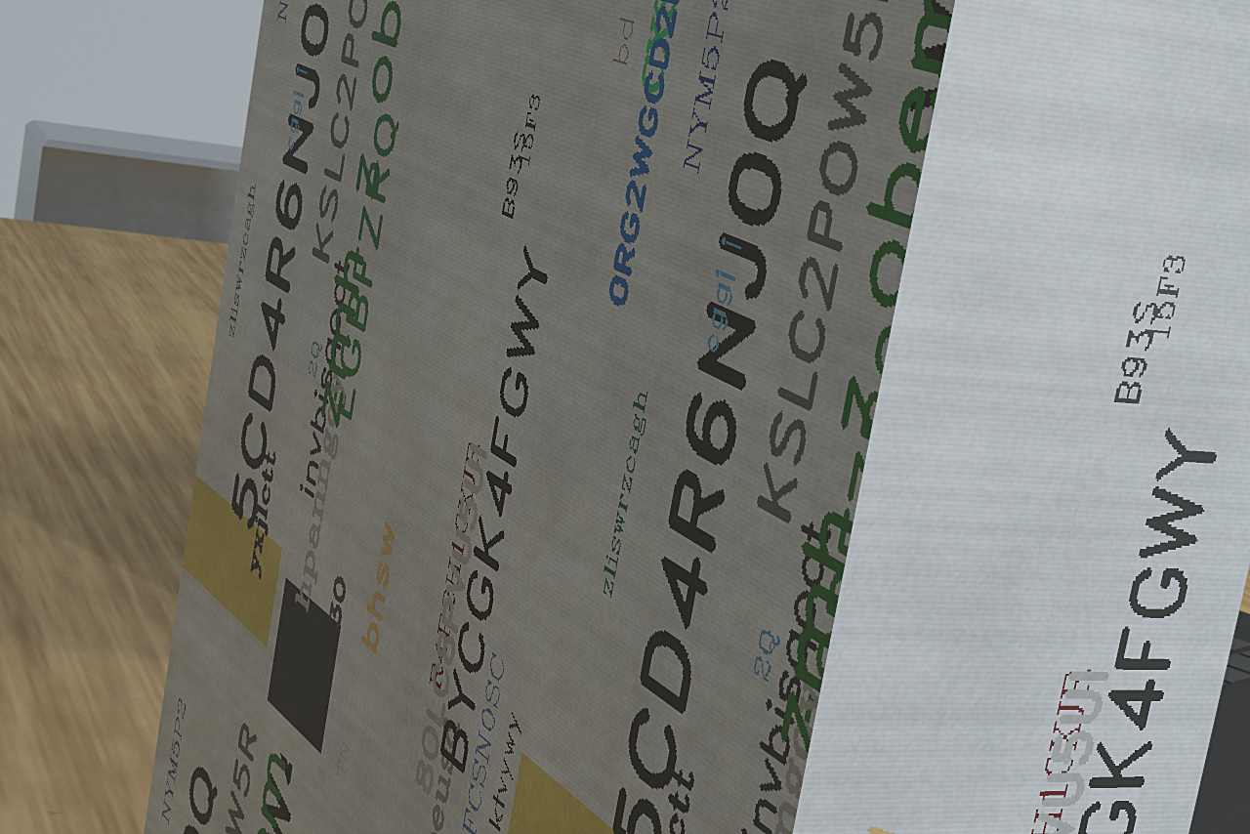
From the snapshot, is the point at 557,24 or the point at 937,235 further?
the point at 557,24

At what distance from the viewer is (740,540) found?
0.301 m

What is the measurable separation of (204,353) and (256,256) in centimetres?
70.2

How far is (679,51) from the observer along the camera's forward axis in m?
0.319

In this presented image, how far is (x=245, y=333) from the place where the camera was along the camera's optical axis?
441mm

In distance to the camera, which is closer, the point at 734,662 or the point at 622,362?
the point at 734,662

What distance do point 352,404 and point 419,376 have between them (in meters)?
0.024

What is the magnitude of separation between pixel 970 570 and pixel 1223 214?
49 millimetres

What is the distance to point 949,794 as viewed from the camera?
0.297 meters

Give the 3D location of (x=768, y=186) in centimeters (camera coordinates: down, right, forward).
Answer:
(-2.6, 1.6, 30.0)

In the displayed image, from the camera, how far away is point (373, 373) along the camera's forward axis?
394 millimetres

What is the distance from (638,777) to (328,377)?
0.113 m

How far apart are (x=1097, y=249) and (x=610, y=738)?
0.284ft

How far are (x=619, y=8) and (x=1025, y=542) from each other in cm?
8.9

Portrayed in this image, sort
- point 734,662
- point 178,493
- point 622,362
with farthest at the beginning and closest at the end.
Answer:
1. point 178,493
2. point 622,362
3. point 734,662

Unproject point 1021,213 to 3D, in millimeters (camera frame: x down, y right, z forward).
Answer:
(-22, 42, 281)

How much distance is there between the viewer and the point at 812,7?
0.964ft

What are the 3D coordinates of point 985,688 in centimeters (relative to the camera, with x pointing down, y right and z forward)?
(3.0, 4.0, 29.6)

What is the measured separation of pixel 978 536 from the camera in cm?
29.0

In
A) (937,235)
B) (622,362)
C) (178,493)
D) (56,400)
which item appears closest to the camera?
(937,235)

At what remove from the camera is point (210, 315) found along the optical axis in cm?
121.5

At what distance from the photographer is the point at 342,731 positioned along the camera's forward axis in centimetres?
39.7
